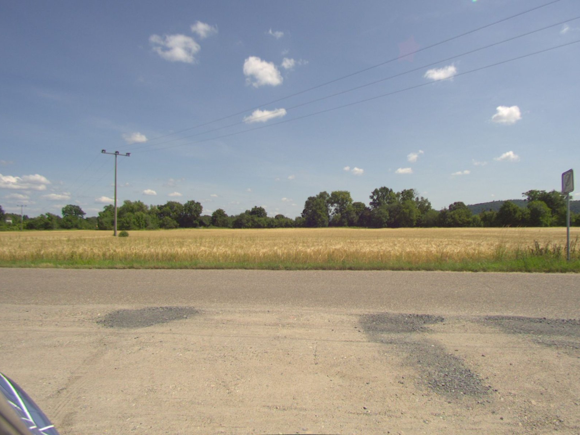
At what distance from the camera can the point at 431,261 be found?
12.0 metres

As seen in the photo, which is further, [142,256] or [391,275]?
[142,256]

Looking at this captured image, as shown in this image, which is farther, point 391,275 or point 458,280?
point 391,275

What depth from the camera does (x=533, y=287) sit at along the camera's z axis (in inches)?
283

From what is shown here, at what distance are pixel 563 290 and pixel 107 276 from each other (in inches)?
422

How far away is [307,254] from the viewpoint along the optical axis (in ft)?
40.8

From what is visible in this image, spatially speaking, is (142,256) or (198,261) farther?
(142,256)

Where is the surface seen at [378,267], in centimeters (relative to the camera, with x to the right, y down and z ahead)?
(259, 142, 1042)

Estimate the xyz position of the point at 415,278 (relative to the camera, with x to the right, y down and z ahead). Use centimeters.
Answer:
(305, 145, 863)

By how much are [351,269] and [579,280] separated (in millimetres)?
5461

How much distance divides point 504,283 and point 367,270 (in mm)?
3645

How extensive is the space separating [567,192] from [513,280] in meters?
4.82

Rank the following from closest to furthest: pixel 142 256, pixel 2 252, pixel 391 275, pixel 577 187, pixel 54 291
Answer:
pixel 54 291 → pixel 391 275 → pixel 577 187 → pixel 2 252 → pixel 142 256

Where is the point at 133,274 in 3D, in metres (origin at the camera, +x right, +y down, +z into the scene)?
(-4.31, 1.55, 10.20)

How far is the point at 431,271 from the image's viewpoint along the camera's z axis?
10.1m

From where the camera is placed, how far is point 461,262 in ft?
34.8

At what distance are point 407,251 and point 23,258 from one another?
1473cm

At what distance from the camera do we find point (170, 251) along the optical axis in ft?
44.0

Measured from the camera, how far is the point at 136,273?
34.2 feet

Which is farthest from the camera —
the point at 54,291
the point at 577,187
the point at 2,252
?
the point at 2,252

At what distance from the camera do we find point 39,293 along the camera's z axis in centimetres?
778

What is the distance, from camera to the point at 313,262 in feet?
39.5

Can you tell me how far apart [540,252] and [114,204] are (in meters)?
55.3
